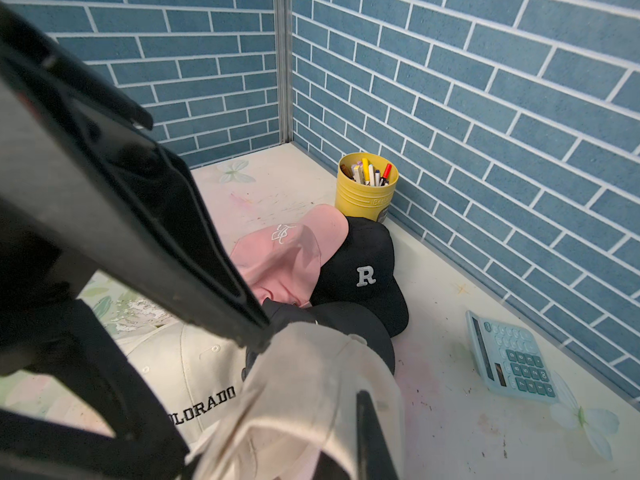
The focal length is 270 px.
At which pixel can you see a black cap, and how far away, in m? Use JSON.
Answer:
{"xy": [362, 265], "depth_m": 0.448}

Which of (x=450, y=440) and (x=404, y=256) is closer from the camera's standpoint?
(x=450, y=440)

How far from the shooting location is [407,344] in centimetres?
44.7

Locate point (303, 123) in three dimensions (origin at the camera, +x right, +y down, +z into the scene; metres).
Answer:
(-0.044, -0.333, 0.849)

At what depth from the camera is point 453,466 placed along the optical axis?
33.5cm

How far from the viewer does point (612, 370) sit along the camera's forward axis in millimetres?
426

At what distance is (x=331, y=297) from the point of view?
45.8 cm

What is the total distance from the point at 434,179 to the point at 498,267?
220 mm

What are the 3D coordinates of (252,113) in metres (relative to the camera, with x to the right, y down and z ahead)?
(-0.198, -0.352, 0.845)

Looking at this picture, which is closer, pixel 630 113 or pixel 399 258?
pixel 630 113

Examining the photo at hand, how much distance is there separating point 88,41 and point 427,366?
2.719 ft

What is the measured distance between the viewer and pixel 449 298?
0.517 metres

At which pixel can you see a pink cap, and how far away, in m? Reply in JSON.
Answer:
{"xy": [287, 258], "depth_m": 0.419}

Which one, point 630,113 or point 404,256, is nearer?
point 630,113

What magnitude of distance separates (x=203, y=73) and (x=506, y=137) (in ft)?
2.286

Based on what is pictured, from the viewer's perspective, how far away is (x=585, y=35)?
326mm

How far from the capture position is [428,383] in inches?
15.96

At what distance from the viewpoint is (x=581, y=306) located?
431 millimetres

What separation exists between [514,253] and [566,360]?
0.198 metres
